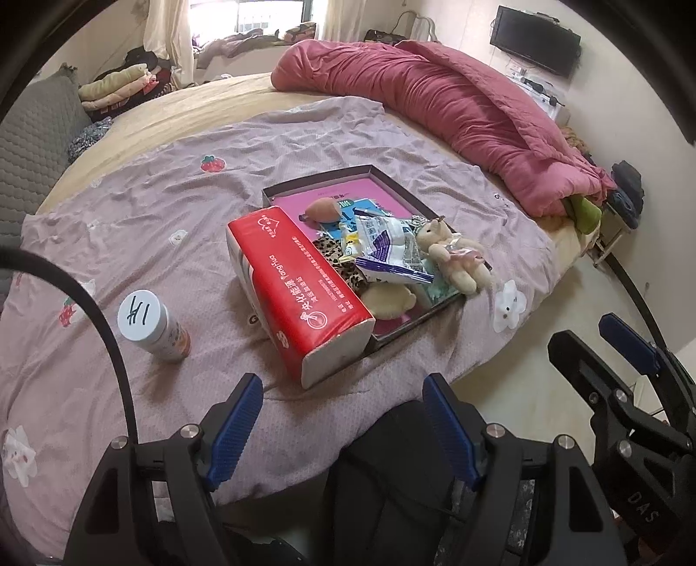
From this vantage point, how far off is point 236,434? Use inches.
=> 3.3 inches
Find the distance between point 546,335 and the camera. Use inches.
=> 36.4 inches
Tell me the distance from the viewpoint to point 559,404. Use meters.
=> 0.772 meters
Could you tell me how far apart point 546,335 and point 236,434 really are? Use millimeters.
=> 1251 millimeters
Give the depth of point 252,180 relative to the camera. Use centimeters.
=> 43.3 centimeters
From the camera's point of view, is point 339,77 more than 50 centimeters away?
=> yes
